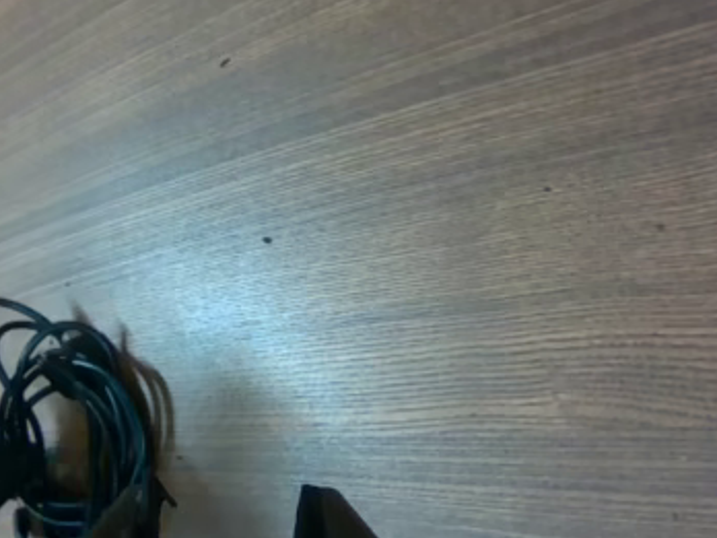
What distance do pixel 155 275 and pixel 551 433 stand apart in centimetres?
22.9

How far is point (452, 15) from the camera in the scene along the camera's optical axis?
12.59 inches

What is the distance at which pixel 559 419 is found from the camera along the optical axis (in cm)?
27.9

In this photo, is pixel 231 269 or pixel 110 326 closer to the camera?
pixel 231 269

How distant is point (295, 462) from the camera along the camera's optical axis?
1.075ft

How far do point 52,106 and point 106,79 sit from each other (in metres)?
0.057

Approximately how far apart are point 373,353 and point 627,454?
0.108m

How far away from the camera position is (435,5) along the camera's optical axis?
324 mm

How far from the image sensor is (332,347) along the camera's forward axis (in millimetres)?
326

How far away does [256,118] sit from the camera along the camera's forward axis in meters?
0.363

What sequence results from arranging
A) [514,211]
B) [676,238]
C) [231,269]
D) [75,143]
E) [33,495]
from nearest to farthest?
[676,238]
[514,211]
[231,269]
[33,495]
[75,143]

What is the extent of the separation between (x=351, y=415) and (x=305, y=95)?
0.538 ft

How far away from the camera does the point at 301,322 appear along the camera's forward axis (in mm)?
335

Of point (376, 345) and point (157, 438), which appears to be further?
point (157, 438)

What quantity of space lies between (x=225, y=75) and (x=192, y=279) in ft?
0.390

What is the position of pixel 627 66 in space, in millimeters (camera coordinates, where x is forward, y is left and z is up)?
(285, -103, 79)

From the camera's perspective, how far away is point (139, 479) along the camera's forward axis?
1.179 ft

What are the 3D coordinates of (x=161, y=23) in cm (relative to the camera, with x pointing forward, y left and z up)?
(40.6, 12.4, 15.5)

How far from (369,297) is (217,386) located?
0.100m

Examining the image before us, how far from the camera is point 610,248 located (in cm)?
27.9

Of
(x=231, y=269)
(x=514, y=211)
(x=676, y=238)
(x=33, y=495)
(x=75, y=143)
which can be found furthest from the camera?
(x=75, y=143)

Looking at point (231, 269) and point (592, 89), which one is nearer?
point (592, 89)

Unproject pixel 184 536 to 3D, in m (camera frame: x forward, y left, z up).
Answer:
(0.352, 0.095, -0.146)
